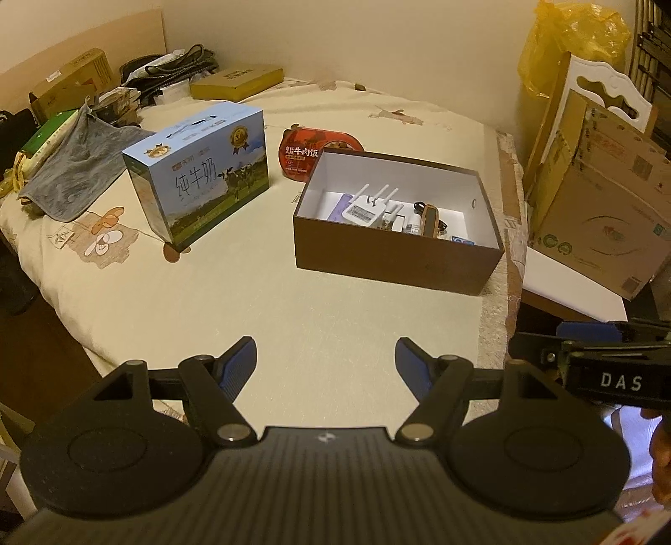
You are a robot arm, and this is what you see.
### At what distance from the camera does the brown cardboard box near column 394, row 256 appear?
19.7 in

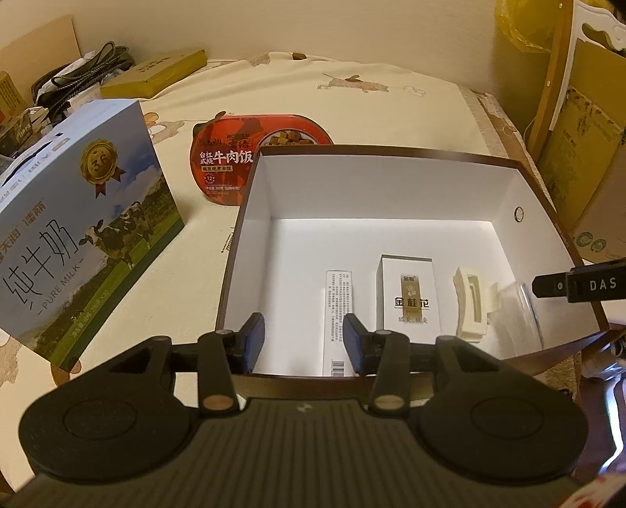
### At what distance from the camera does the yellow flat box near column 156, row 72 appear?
30.7 in

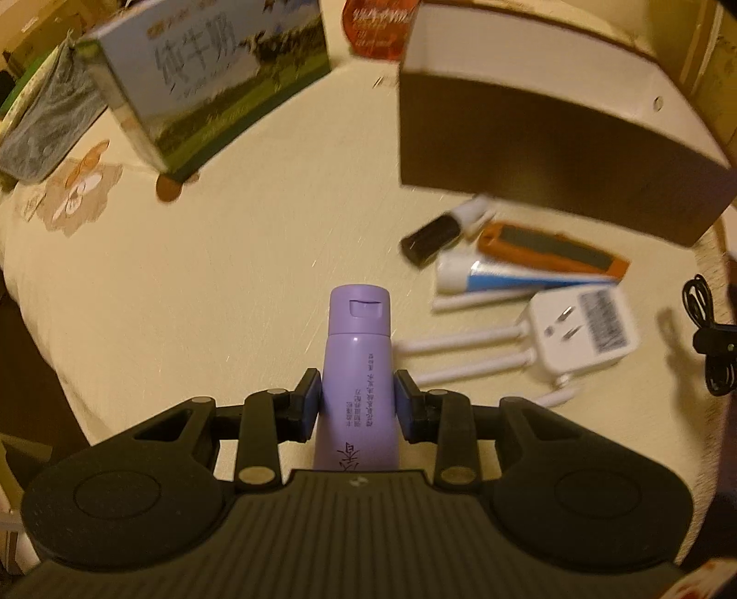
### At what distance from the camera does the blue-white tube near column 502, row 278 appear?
9.0 in

